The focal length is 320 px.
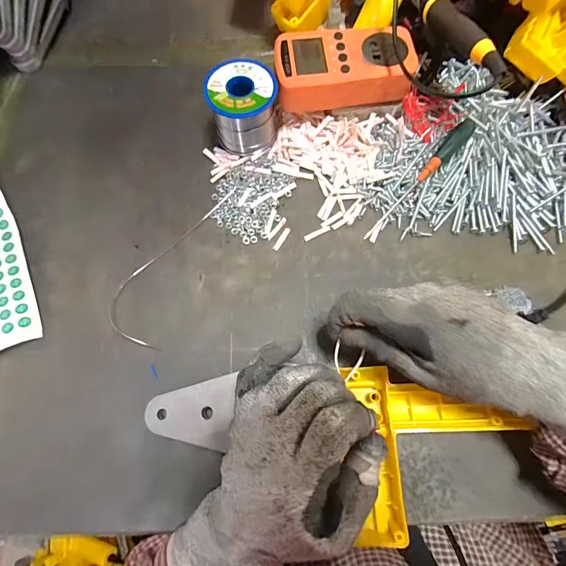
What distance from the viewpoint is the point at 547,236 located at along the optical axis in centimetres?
31.1

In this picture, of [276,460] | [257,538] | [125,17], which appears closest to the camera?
[276,460]

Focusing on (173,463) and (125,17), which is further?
(125,17)

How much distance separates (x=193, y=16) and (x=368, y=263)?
0.39 meters

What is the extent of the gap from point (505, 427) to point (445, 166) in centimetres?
23.7

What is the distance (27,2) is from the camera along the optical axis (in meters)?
0.35

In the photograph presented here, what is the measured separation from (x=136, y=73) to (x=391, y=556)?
60.2 centimetres

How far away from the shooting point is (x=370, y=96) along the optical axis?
307 mm

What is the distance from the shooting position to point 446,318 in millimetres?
187

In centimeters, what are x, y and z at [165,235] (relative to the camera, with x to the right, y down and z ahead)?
(-11.3, -4.6, 31.2)

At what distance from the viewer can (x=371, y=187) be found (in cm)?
32.4

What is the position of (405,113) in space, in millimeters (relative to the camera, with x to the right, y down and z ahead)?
(126, -174, 332)

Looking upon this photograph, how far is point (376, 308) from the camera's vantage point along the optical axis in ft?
0.64

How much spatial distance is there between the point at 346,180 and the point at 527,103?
19.6 cm

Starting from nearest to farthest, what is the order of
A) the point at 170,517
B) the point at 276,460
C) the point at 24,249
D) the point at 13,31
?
the point at 276,460
the point at 170,517
the point at 24,249
the point at 13,31

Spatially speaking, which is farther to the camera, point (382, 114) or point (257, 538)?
point (382, 114)

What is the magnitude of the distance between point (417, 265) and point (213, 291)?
19.2cm

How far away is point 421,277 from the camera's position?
11.88 inches

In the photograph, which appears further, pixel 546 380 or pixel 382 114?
pixel 382 114

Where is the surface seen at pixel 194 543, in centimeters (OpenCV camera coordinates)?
(-5.5, 16.3, 20.2)

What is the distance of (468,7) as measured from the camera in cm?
36.8

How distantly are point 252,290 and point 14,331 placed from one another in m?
0.20

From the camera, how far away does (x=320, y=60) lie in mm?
296
